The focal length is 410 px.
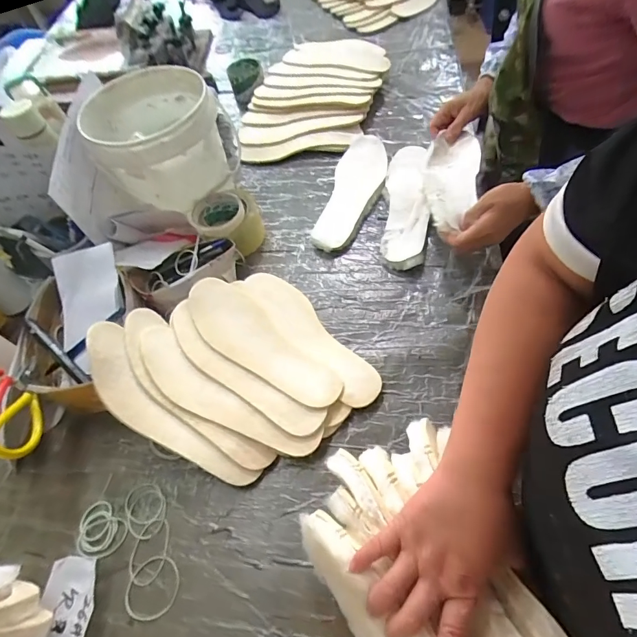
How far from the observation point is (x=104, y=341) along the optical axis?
50.0cm

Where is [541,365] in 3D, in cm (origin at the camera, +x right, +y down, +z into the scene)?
(17.3, 3.6, 31.8)

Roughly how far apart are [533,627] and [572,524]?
0.180 metres

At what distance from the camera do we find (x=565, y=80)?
1.832 ft

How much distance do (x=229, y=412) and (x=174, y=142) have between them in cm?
39.5

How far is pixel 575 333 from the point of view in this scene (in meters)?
0.262

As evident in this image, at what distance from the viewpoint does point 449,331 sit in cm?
57.2

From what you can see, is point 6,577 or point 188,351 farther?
point 188,351

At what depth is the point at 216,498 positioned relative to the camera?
49.8cm

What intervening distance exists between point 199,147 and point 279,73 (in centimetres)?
38.8

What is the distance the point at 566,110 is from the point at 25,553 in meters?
0.921

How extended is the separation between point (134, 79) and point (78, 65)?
0.542 metres

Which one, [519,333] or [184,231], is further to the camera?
[184,231]

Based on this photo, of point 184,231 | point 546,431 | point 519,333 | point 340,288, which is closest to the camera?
point 546,431

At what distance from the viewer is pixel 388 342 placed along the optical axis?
22.71 inches

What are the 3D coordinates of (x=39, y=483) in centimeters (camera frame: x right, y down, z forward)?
(-36.3, 21.5, 53.5)

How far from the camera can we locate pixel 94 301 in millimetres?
569

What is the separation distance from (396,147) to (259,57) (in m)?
0.477

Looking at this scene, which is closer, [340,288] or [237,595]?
[237,595]

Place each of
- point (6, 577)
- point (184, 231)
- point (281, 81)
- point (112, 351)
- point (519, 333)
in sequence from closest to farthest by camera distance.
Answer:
point (519, 333), point (6, 577), point (112, 351), point (184, 231), point (281, 81)

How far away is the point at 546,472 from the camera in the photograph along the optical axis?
0.835 ft

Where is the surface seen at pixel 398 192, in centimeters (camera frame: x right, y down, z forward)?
(13.5, -21.3, 69.5)

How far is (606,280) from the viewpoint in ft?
0.890
